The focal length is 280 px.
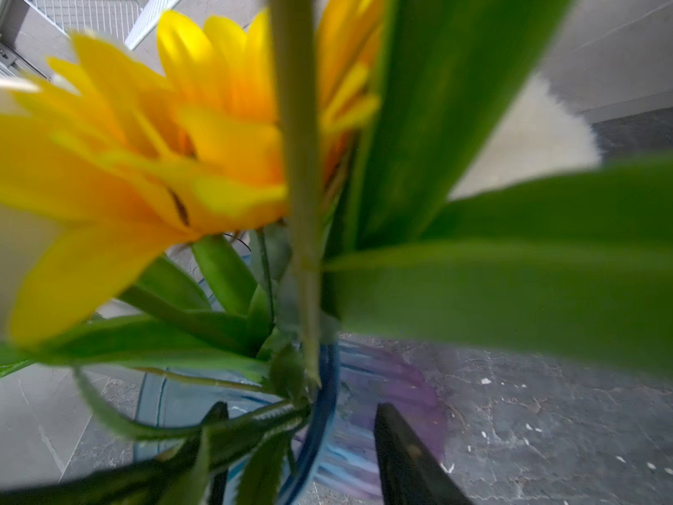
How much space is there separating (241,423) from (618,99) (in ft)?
1.46

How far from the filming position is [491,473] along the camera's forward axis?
0.23m

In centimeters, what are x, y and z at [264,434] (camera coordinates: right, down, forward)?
(-2.3, 5.3, 8.7)

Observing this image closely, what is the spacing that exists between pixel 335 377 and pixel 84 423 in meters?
0.65

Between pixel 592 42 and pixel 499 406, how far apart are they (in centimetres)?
32.2

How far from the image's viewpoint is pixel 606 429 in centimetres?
21.8

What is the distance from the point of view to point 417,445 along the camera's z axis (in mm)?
76

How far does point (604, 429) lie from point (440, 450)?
0.11 m

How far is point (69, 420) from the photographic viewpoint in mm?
497

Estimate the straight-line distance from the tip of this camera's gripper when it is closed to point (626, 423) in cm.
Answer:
24.7

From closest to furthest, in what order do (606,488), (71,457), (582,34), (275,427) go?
(275,427) → (606,488) → (582,34) → (71,457)

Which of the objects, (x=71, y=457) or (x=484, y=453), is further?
(x=71, y=457)

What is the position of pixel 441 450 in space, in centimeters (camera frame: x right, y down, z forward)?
(8.7, 15.5, 24.7)

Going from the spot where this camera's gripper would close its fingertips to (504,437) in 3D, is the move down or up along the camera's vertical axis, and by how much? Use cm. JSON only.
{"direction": "down", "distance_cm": 8.5}

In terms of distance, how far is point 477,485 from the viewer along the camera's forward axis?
0.23 m

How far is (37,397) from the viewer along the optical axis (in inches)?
18.06

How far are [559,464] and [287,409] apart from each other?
0.760ft

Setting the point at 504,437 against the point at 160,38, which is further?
the point at 504,437

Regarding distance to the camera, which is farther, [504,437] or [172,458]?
[504,437]

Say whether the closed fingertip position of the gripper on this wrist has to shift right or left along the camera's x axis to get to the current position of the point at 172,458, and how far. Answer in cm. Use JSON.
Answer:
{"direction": "left", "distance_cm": 2.6}

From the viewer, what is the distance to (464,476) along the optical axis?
0.23 m

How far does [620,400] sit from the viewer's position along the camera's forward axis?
0.731ft

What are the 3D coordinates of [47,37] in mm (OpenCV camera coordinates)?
(-446, -310, 387)

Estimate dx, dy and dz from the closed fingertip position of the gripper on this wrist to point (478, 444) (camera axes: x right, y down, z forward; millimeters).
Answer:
(123, 93, 146)

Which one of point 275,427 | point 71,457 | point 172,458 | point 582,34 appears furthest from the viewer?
point 71,457

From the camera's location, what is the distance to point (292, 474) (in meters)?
0.09

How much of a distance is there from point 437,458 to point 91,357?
27.0cm
